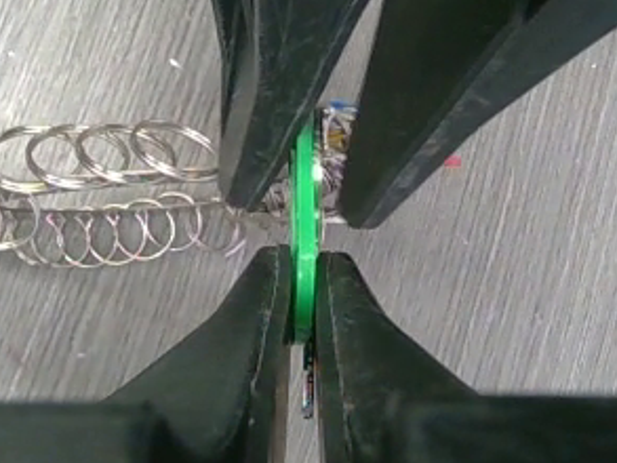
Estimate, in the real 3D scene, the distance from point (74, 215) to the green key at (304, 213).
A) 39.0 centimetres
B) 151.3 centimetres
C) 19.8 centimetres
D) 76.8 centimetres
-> C) 19.8 centimetres
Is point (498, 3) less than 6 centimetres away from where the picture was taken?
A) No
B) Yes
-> A) No
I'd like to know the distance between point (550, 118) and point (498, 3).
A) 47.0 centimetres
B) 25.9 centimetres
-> B) 25.9 centimetres
